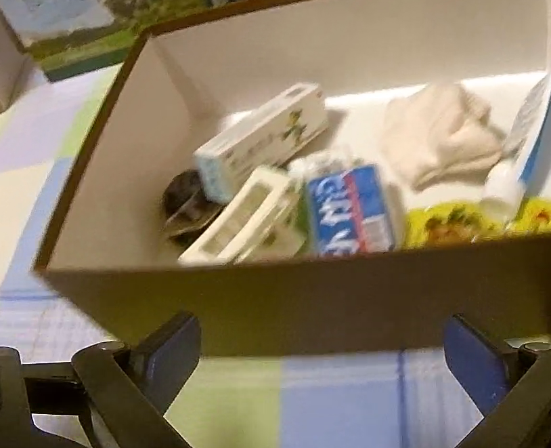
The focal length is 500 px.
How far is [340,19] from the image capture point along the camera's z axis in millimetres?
379

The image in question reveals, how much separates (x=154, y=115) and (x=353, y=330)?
251 mm

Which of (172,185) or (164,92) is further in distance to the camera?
(164,92)

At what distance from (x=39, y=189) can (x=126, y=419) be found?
50.8 centimetres

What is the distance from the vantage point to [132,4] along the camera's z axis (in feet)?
1.782

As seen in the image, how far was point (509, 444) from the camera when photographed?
2.38 inches

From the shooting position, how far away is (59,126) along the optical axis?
0.576 meters

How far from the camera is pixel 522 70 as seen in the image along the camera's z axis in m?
0.392

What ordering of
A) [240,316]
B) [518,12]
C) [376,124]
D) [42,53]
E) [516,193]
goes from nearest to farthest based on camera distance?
[240,316], [516,193], [518,12], [376,124], [42,53]

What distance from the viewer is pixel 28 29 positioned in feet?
1.894

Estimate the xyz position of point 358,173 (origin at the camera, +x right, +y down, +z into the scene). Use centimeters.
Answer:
(5.8, -3.5, 34.9)

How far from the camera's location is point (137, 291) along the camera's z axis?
0.858 ft

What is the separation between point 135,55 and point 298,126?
0.148m

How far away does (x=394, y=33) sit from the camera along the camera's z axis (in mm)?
382

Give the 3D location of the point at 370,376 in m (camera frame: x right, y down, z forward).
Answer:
(0.056, 0.093, 0.295)

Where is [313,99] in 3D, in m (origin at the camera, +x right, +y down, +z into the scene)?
(0.030, -0.100, 0.399)

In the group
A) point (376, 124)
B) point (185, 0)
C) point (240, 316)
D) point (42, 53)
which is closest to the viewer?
point (240, 316)

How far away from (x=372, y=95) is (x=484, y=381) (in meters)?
0.373

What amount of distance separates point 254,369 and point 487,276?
0.554 ft

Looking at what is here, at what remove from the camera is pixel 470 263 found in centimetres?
20.6

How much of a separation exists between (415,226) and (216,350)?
158 mm

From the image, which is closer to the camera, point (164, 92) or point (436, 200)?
point (436, 200)

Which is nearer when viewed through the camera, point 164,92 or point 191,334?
point 191,334
